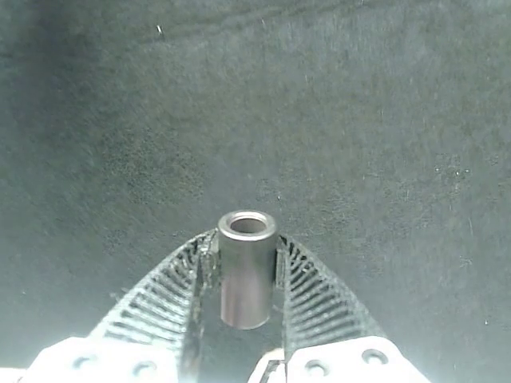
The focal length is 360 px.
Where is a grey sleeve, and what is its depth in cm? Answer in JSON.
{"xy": [246, 272], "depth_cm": 12.1}
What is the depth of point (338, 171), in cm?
22.7
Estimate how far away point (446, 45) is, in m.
0.214
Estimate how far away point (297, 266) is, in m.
0.113
